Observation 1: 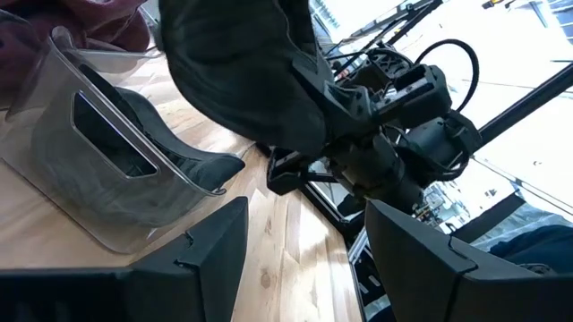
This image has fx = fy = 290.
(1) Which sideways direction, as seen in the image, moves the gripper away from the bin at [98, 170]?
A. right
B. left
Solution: A. right
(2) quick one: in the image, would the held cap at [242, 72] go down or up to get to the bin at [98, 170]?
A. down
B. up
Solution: A. down
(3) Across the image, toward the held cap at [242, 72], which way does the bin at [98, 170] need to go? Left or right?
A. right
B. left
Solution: A. right
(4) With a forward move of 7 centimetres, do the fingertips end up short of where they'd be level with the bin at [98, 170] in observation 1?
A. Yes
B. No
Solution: A. Yes
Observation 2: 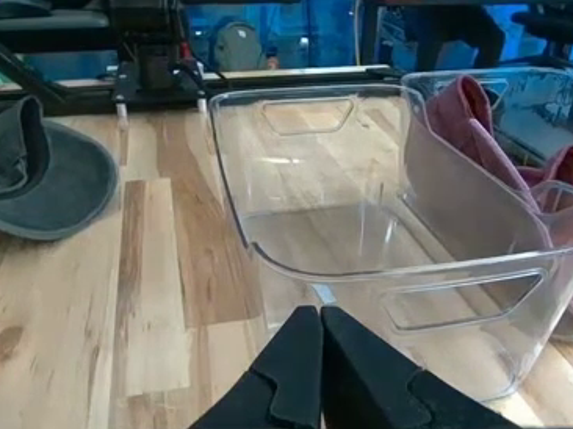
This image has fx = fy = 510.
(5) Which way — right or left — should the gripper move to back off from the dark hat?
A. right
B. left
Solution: A. right
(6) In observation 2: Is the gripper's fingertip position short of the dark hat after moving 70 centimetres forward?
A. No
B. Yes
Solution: A. No
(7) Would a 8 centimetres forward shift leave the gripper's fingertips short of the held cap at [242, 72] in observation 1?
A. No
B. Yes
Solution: B. Yes
